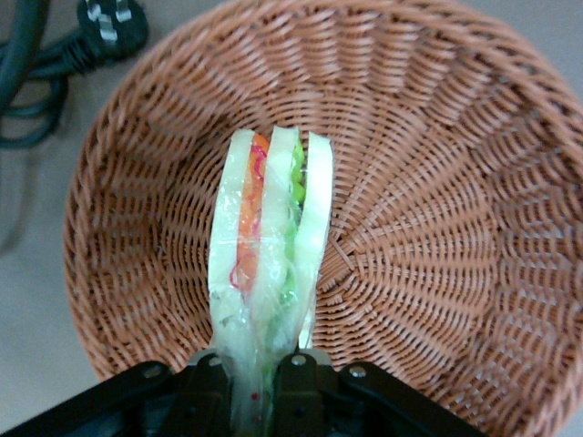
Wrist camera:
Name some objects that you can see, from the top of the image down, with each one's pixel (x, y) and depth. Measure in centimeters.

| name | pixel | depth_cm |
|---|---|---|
| black power plug | [108, 32] | 20.7 |
| brown wicker basket | [453, 265] | 21.3 |

